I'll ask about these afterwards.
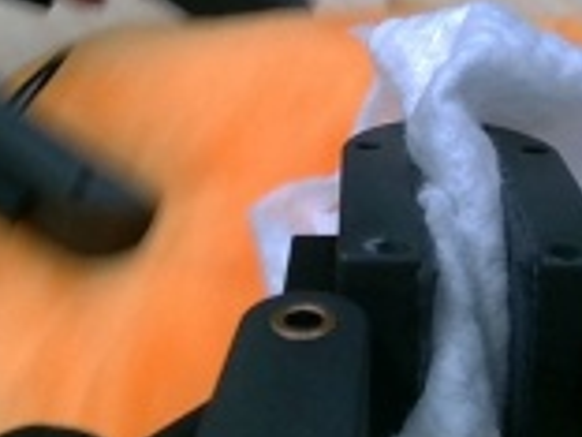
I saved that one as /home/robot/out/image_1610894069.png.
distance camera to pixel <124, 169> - 13.8 centimeters
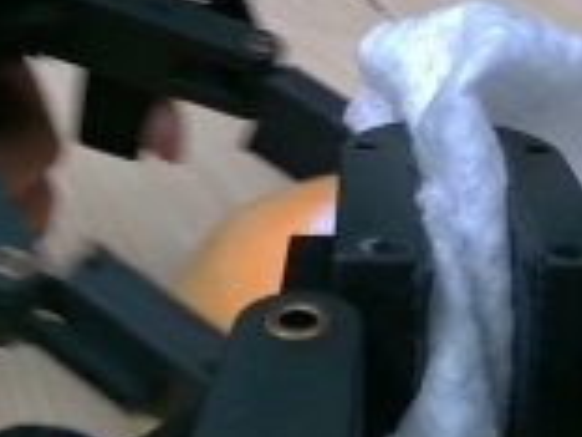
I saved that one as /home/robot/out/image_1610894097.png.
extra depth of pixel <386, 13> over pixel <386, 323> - 31.3 centimeters
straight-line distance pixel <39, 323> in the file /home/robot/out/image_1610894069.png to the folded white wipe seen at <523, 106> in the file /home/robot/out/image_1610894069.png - 7.4 centimeters
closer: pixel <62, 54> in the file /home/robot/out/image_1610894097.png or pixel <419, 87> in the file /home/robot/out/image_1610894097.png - Pixel <419, 87> in the file /home/robot/out/image_1610894097.png
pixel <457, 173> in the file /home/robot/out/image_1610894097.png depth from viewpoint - 9.0 centimeters
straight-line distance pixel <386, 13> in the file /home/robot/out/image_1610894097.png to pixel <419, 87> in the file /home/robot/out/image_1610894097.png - 30.2 centimeters
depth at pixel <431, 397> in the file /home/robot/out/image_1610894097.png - 7.9 centimeters
